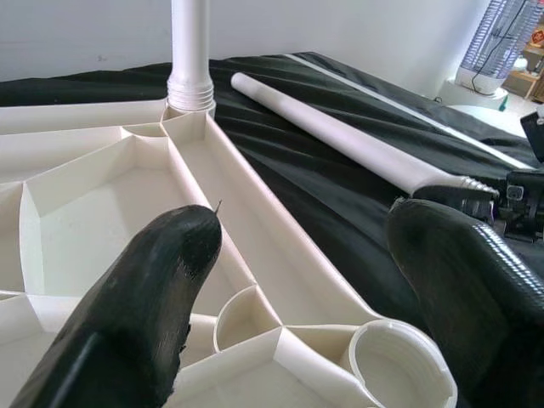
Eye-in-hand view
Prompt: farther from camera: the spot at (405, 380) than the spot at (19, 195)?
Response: No.

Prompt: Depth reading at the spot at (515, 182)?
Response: Roughly 306 millimetres.

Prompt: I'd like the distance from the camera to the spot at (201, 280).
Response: Roughly 90 millimetres.

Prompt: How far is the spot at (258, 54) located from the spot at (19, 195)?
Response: Roughly 668 millimetres.

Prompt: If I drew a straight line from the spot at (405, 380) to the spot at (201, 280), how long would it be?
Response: Roughly 196 millimetres.

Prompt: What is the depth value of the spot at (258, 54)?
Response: Roughly 824 millimetres.

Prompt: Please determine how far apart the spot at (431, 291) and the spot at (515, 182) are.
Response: Roughly 289 millimetres.

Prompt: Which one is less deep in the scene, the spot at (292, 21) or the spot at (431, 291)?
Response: The spot at (431, 291).

